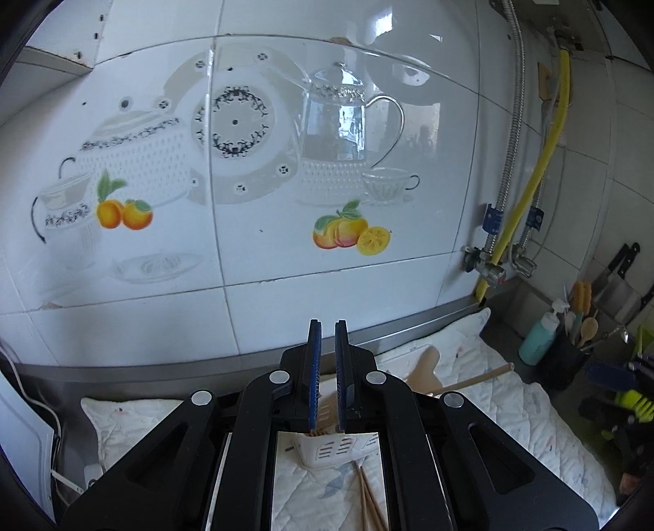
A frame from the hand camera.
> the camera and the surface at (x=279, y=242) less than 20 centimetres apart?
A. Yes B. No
B. No
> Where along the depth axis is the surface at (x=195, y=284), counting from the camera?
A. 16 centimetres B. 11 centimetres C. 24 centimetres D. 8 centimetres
C. 24 centimetres
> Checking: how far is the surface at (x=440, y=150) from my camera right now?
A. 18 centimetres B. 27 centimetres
B. 27 centimetres
